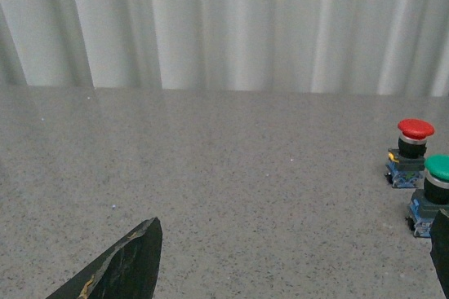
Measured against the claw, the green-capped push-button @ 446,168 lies right.
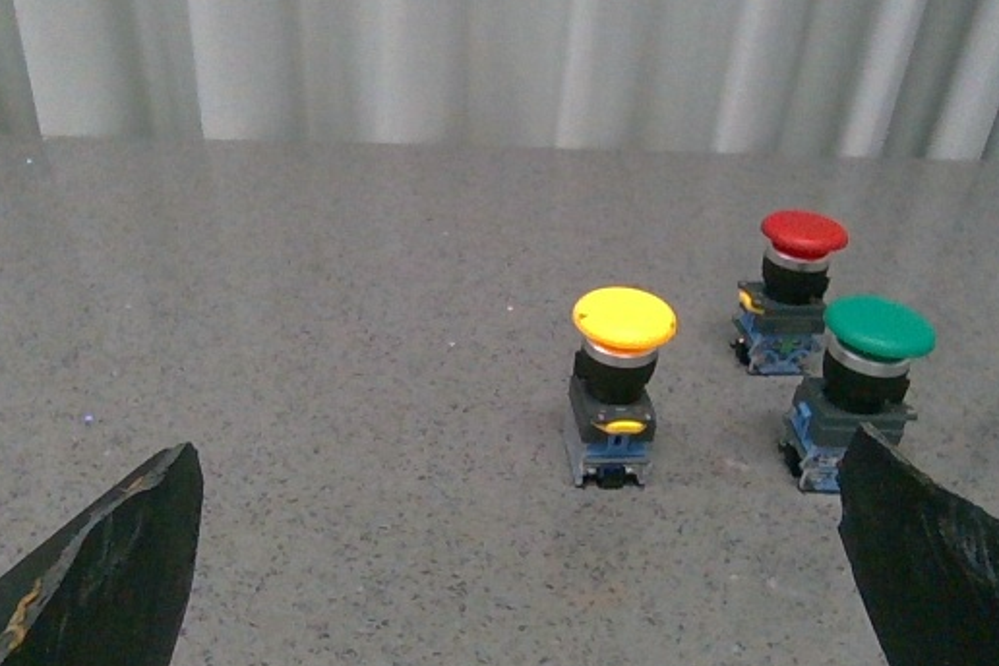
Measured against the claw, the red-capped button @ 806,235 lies right.
